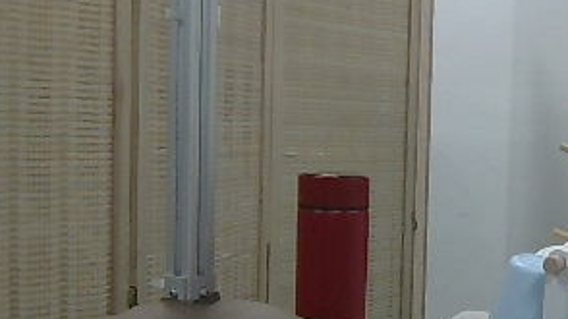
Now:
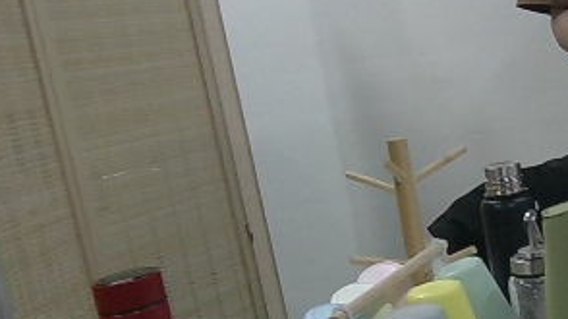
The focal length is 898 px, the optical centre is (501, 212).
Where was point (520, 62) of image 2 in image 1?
out of view
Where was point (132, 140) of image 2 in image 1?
[329, 97]
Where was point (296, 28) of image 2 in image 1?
[496, 40]
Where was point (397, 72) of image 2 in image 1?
out of view
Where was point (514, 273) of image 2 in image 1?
out of view
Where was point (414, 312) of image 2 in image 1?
out of view
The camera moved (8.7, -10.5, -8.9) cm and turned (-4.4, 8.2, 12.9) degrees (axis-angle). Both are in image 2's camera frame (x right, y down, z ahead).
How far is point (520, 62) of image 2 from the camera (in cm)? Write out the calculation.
Match in image 1: out of view, so can't triangulate
Depth by eye ~ 259.8 cm
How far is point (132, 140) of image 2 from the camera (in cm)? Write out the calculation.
Match in image 1: (329, 97)
Lens distortion: small
Without the rotation = (329, 97) rotated by (4.4, -8.2, -12.9) degrees = (158, 79)
Shift in y = 79 - 140 = -61 px
Pixels from centre = 79 - 212 = -133 px
Depth = (focal length * move down - pixels from centre * move ahead) / shift = (898 * (-10.5) - (-133) * (-8.9)) / (-61) = (-9429 - 1183.7) / (-61) = -10612.7 / (-61) = 174.0 cm
